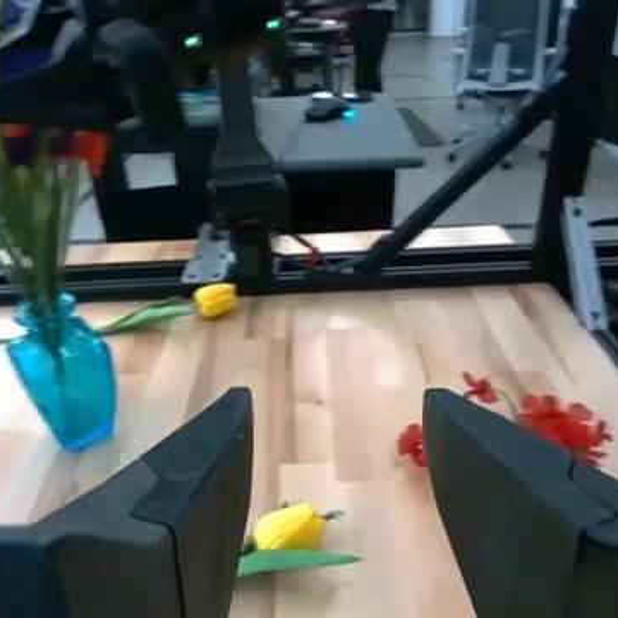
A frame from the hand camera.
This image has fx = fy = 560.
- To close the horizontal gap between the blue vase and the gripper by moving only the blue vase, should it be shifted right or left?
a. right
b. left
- a. right
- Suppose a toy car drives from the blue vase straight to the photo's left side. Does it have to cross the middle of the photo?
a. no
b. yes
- a. no
